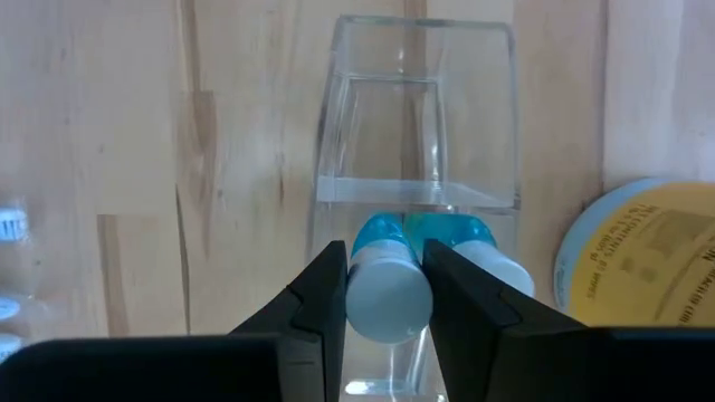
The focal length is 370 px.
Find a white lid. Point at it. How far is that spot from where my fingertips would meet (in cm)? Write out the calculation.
Where the fingertips would meet: at (390, 260), depth ≈ 10.9 cm
White lid: at (388, 297), depth ≈ 8.6 cm
Forward = object depth − fingertip depth = 8.6 − 10.9 = -2.3 cm
Right of the fingertips ≈ -0.3 cm
Down from the fingertips ≈ 0.5 cm
Distance = √(forward² + right² + down²) = √((-2.3)² + (-0.3)² + 0.5²) = 2.4 cm
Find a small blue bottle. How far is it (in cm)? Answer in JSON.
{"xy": [460, 230], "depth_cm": 12.3}
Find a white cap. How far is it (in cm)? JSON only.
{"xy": [477, 250], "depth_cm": 10.5}
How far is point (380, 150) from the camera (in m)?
0.194
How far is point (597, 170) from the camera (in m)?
0.200
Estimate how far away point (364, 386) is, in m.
0.212
